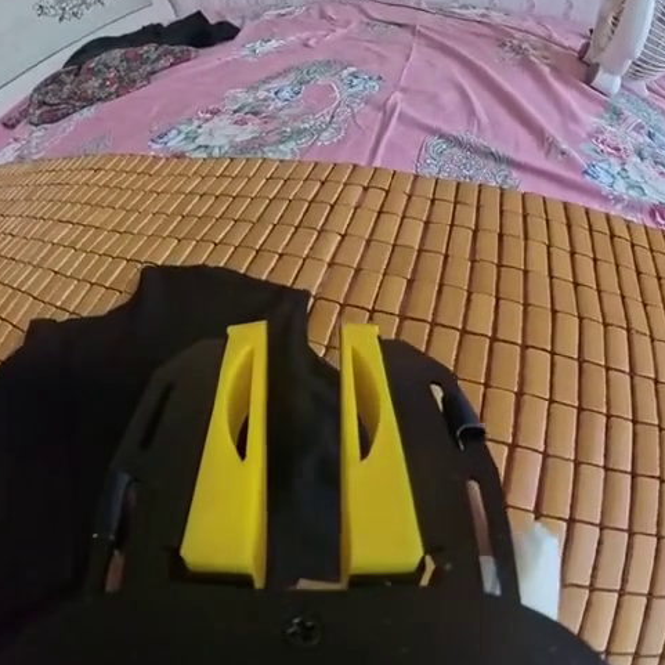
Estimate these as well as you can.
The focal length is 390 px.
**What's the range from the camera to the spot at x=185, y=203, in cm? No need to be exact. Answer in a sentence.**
The distance from the camera to the spot at x=185, y=203 is 48 cm.

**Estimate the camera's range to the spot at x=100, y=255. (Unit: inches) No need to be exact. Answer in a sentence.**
Seen from the camera, the spot at x=100, y=255 lies at a depth of 17 in.

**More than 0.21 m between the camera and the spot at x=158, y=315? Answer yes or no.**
yes

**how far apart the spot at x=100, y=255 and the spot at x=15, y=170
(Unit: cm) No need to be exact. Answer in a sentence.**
The actual distance between the spot at x=100, y=255 and the spot at x=15, y=170 is close to 56 cm.

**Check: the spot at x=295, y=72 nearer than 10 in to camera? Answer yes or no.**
no

